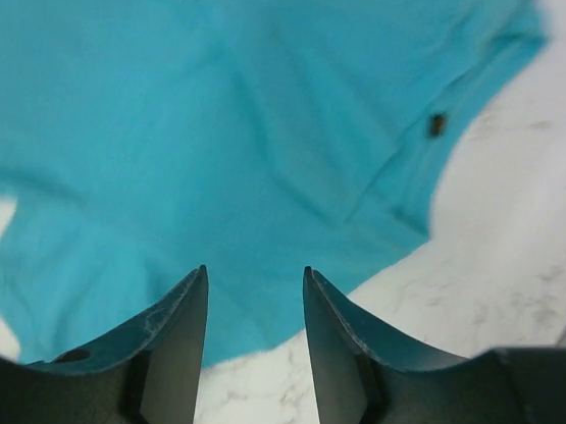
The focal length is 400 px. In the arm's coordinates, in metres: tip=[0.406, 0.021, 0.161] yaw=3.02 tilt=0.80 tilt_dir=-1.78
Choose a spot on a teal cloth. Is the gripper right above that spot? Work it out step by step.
Teal cloth: pixel (171, 126)
Spot straight below the gripper: (238, 242)
Offset right in the picture ~ -0.046 m
Offset up in the picture ~ 0.083 m
Picture right, in the arm's axes = (cos(yaw), sin(yaw)) = (cos(3.02), sin(3.02)) = (-0.993, 0.121)
Picture up, in the arm's axes = (-sin(yaw), cos(yaw)) = (-0.121, -0.993)
Move = offset right * picture right + offset up * picture up = -0.046 * (-0.993, 0.121) + 0.083 * (-0.121, -0.993) = (0.036, -0.088) m
New position = tip + move = (0.406, 0.021) + (0.036, -0.088) = (0.442, -0.067) m
Distance to move = sqrt(0.036**2 + (-0.088)**2) = 0.095 m
Lined up (within 0.02 m)? 0.095 >= 0.02, so no
